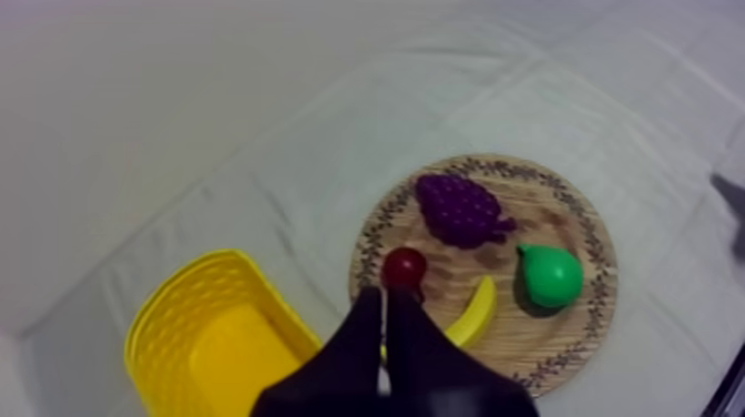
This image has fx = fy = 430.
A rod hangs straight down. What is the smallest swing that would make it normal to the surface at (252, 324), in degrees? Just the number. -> 3
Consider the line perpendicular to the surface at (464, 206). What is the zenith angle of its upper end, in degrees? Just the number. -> 7
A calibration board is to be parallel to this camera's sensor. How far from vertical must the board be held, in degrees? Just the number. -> 58
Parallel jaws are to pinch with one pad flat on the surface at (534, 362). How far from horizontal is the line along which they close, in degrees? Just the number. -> 82
